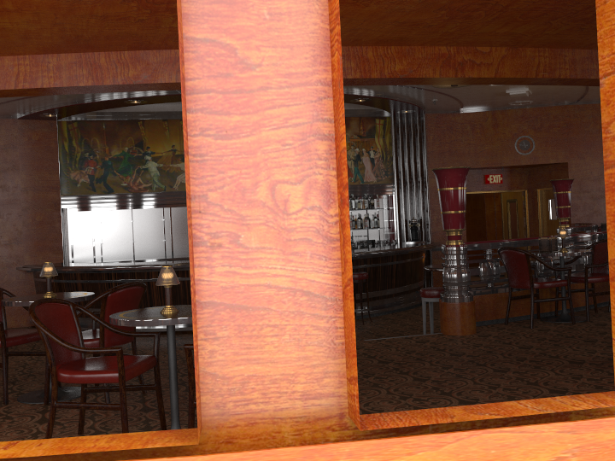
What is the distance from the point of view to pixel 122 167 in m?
13.6

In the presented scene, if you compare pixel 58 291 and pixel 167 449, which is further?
pixel 58 291

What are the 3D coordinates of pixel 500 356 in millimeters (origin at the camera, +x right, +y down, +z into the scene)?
(1564, 1022, 6157)

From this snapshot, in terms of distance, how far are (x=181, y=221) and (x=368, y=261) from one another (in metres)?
3.94

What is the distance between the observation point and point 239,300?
215 cm

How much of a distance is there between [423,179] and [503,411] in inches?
506

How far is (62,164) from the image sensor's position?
13381mm

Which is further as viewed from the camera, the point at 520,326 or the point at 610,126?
the point at 520,326

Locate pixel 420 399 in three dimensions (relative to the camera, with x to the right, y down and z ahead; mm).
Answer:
(723, 1082, 4849)

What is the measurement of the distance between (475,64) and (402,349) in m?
2.81

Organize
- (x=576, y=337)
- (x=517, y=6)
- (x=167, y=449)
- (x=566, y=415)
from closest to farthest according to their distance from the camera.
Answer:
(x=167, y=449), (x=566, y=415), (x=517, y=6), (x=576, y=337)

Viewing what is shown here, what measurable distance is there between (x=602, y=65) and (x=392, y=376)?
3.67 meters

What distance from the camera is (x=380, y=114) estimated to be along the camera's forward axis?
14798 mm

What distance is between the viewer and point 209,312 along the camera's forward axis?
2138mm

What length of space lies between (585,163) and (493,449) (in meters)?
13.6

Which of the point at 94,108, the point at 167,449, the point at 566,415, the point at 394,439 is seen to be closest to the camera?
the point at 394,439

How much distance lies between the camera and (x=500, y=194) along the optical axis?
16708 millimetres

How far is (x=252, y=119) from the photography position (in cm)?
215

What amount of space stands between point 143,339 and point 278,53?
919 centimetres

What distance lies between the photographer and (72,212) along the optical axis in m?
13.6

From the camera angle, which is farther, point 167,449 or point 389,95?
point 389,95

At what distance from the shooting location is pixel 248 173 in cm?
215

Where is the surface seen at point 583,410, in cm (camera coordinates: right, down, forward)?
(84, 54, 230)
